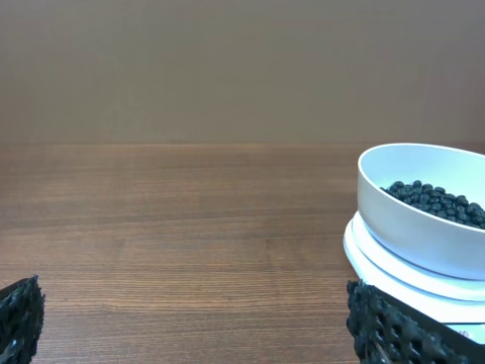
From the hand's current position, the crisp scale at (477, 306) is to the right.
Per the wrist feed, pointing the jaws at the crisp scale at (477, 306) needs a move down.
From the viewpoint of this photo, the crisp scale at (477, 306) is 27.1 cm away.
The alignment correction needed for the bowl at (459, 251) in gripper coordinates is 19.6 cm to the right and 8.4 cm down.
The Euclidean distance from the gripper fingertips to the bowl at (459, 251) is 24.9 cm.
